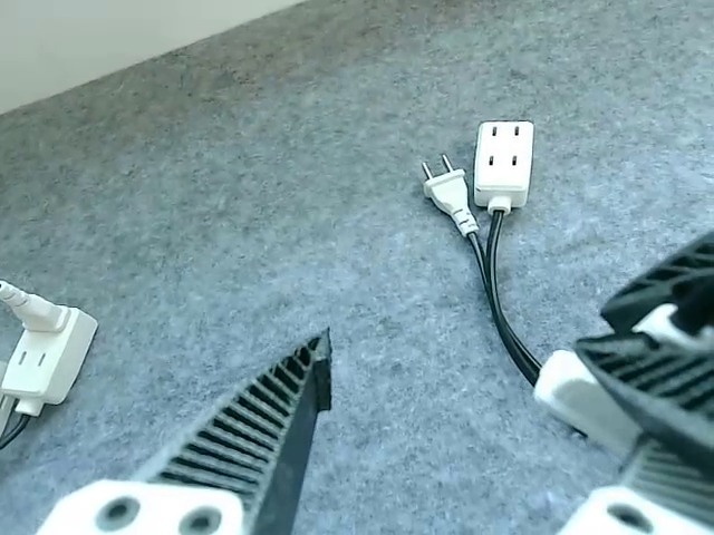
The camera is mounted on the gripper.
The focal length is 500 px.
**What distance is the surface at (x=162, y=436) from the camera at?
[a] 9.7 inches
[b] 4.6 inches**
[a] 9.7 inches

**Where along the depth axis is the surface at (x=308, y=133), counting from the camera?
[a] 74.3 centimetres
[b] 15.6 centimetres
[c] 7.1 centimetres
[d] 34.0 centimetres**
[d] 34.0 centimetres

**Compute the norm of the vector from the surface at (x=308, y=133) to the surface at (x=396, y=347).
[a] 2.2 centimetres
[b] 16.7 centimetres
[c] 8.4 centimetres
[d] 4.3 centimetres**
[b] 16.7 centimetres

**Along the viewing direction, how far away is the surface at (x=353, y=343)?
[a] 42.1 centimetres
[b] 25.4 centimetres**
[b] 25.4 centimetres

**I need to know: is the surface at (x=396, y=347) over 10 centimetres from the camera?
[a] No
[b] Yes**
[b] Yes

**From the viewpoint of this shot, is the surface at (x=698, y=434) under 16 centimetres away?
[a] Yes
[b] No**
[a] Yes

